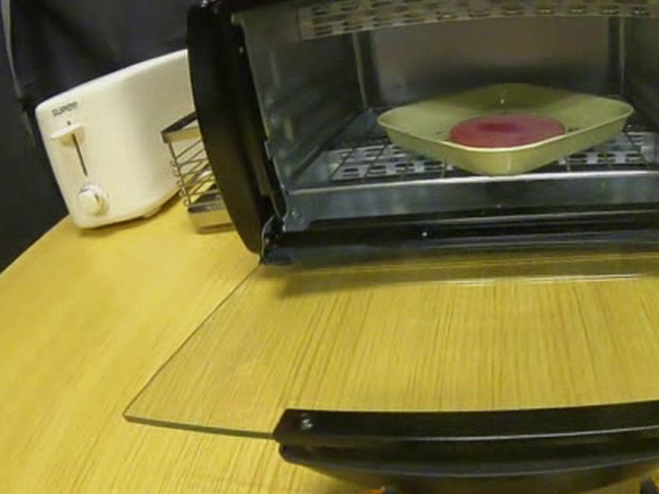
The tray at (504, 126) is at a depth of 305 mm.
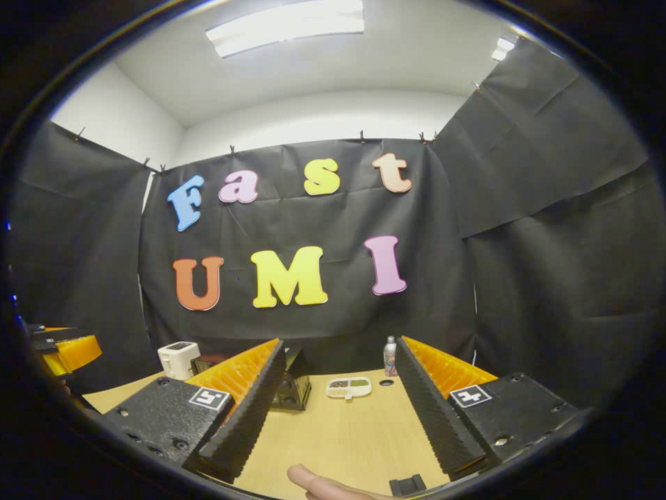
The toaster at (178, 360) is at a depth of 695 mm.
